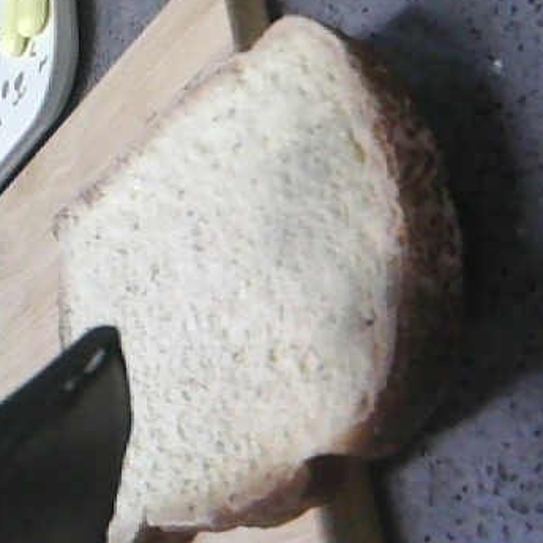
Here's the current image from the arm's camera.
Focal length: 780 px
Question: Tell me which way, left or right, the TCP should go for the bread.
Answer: left

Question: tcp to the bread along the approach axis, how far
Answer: 0.055 m

